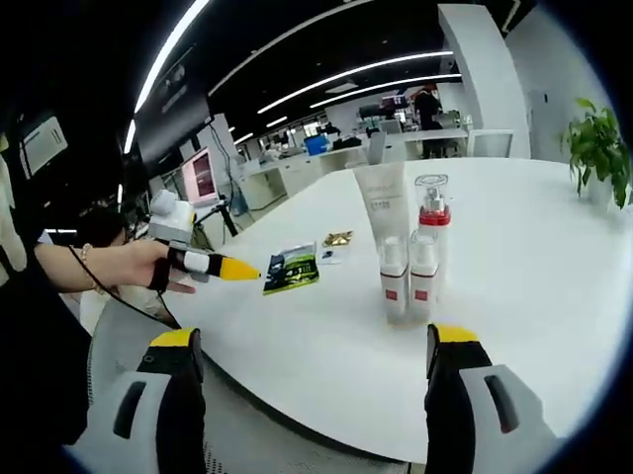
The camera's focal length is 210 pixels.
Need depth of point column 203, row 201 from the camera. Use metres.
0.844 m
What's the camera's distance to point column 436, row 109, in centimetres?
308.0 cm
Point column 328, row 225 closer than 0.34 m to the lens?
no
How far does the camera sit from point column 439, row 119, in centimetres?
274.7 cm
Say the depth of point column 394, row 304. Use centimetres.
23.2 cm
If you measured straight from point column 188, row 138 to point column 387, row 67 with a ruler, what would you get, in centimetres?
576.5 cm
